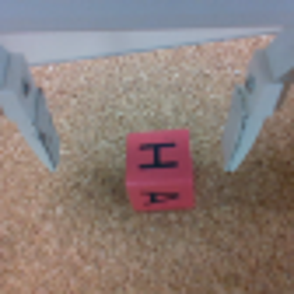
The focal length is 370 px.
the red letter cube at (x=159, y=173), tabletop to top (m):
0.035
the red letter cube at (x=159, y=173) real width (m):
0.033
